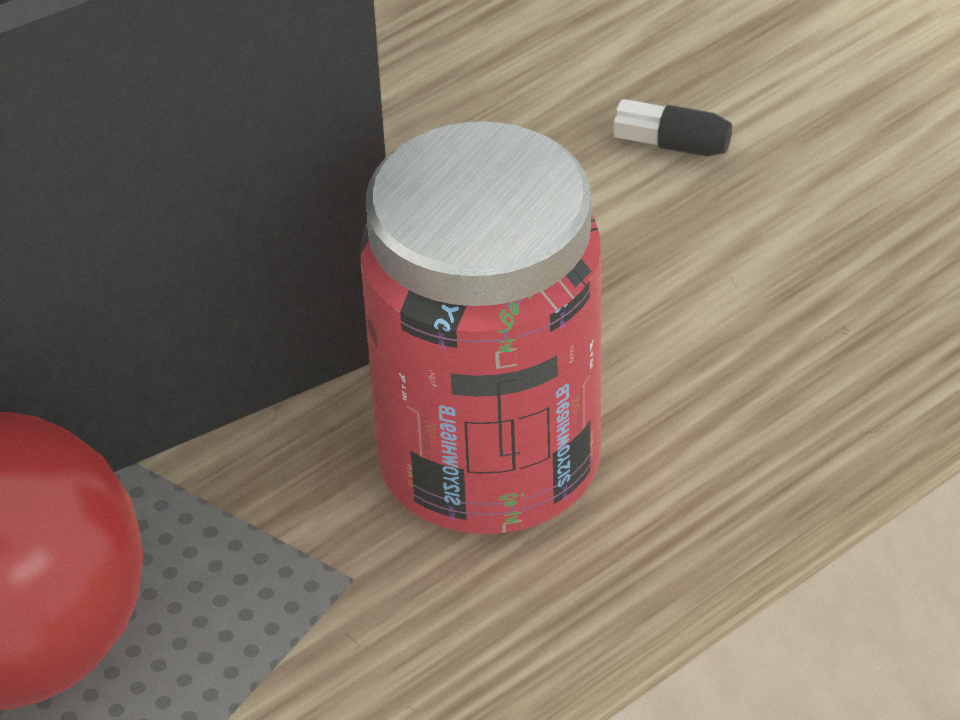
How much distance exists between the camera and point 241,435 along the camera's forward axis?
84.4 cm

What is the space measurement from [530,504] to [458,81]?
204mm

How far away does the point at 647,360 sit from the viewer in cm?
86.0

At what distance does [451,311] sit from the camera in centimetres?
74.7

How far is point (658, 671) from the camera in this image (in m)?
0.803

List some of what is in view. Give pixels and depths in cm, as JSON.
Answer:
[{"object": "plug", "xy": [673, 128], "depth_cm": 91.5}]

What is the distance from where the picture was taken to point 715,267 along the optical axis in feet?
2.908

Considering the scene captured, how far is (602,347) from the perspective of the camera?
34.01 inches

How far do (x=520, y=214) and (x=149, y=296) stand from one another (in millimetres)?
115

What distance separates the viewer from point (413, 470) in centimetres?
79.8

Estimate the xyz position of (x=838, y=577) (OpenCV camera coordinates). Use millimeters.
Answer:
(189, 115, 1497)

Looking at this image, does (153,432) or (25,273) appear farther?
(153,432)

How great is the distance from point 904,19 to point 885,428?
190 millimetres

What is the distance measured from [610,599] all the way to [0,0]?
253 mm

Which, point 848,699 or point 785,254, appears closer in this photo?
point 785,254

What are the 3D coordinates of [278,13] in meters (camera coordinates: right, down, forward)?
(-0.053, -0.092, 0.750)

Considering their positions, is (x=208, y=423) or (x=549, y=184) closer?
(x=549, y=184)

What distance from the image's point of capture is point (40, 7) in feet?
2.342
